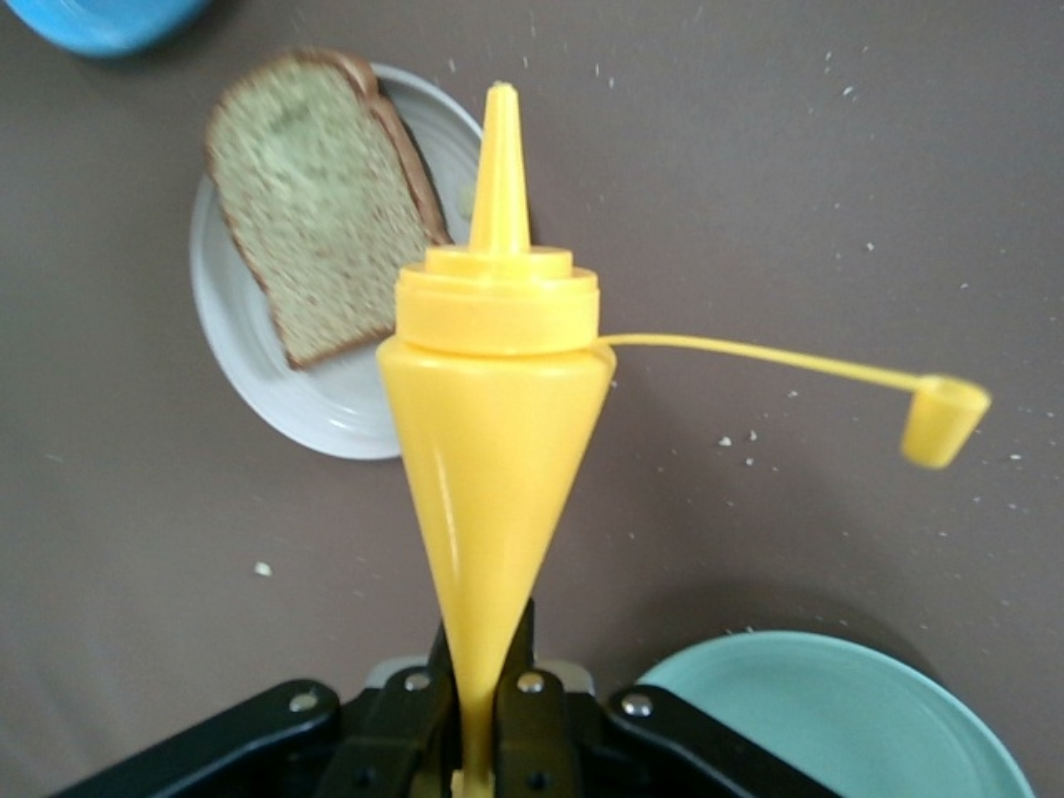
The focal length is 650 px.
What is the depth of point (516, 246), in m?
0.115
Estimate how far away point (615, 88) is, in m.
0.304
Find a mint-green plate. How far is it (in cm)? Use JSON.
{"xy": [837, 707], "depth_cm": 30.4}
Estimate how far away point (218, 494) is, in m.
0.412
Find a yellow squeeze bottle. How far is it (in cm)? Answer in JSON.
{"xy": [496, 369], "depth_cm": 10.9}
